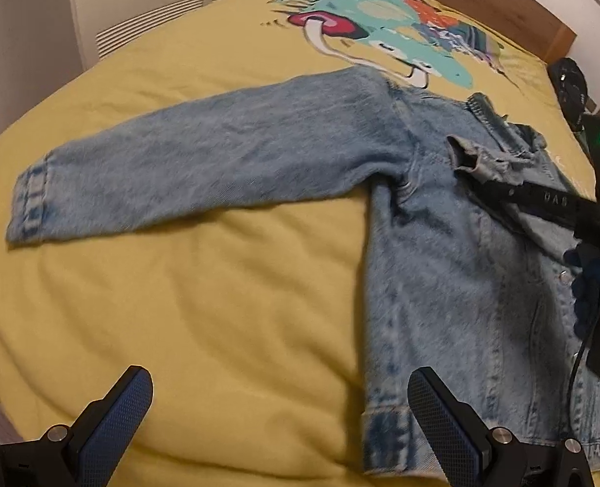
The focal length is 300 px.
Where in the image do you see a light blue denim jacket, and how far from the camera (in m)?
(448,262), 0.237 m

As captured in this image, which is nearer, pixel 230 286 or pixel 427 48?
pixel 230 286

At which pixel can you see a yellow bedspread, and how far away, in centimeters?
(195,313), 18.3 centimeters

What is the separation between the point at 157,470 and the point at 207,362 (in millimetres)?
75

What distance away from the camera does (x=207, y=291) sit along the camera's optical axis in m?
0.193

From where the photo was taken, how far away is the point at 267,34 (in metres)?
0.460

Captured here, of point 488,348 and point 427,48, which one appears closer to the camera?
point 488,348

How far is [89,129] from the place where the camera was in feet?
0.851

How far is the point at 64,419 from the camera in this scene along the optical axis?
0.407 ft

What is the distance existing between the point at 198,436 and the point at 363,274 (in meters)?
0.155

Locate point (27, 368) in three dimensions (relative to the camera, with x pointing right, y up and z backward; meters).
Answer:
(-0.186, -0.080, -0.131)

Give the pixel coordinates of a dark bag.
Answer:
[570,85]

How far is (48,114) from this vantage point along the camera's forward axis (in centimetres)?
27.2

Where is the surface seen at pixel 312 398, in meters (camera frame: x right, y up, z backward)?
(0.009, -0.094, -0.169)

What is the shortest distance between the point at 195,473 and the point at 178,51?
51.6cm

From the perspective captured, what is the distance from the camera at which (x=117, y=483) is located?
0.111m

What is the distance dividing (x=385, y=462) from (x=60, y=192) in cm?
30.9

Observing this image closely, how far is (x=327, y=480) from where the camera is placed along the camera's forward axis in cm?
14.1

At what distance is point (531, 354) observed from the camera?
20.7 centimetres

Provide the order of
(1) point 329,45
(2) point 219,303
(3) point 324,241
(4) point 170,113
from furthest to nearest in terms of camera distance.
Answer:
(1) point 329,45
(4) point 170,113
(3) point 324,241
(2) point 219,303
